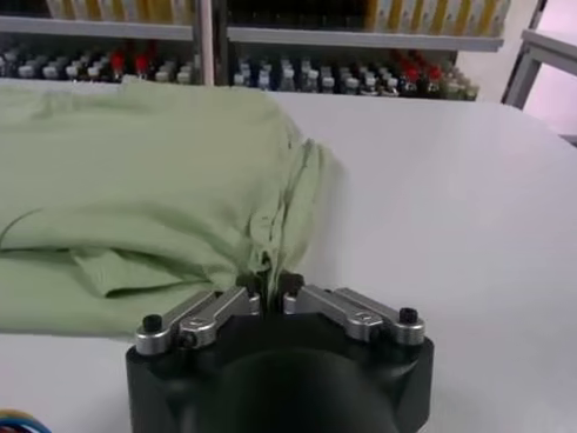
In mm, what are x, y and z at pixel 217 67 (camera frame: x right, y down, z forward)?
(-218, -458, 1181)

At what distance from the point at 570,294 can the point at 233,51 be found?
1265 mm

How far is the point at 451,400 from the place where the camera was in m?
0.180

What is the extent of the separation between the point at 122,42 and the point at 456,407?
157.1 centimetres

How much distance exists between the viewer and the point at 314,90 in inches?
51.33

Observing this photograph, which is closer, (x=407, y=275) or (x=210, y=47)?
(x=407, y=275)

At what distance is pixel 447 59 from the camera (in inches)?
58.57

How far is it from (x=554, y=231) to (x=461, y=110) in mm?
244

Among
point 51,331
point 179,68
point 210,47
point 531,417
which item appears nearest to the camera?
point 531,417

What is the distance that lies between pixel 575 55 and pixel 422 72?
51.3cm

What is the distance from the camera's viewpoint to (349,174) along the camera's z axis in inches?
13.42

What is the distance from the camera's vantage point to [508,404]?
0.180 m

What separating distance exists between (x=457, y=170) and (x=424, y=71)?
3.686ft

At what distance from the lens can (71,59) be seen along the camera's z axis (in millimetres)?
1355

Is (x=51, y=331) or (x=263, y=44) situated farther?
(x=263, y=44)

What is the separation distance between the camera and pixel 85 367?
0.191 m

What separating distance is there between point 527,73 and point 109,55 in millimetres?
1370

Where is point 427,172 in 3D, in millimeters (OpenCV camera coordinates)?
(126, -40, 353)

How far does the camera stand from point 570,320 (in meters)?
0.224

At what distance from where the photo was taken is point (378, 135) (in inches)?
16.24

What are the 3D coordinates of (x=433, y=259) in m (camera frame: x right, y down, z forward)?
(0.096, 0.029, 0.258)

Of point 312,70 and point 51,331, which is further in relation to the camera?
point 312,70

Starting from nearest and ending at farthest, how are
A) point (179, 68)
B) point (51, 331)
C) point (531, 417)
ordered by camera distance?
point (531, 417)
point (51, 331)
point (179, 68)
